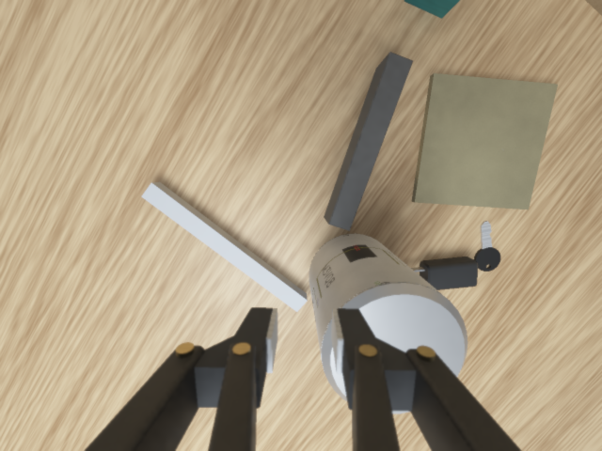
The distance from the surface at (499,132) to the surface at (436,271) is 4.7 inches.
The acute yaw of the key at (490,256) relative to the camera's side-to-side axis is 71°.
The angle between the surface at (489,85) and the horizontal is 0°.
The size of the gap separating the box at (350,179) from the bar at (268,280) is 2.4 inches.
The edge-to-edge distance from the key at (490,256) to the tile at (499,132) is 0.5 inches.
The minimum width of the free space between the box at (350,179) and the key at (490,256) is 4.5 inches.
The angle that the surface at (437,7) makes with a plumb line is 0°.
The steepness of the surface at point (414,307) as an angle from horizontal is 0°.
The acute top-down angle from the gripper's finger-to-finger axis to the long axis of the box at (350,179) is 72°.
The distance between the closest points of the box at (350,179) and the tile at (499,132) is 1.0 inches.
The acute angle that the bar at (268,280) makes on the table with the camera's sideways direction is 40°.
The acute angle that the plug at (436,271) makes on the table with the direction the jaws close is 5°.
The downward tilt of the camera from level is 78°.
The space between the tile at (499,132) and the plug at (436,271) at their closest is 1.7 inches.
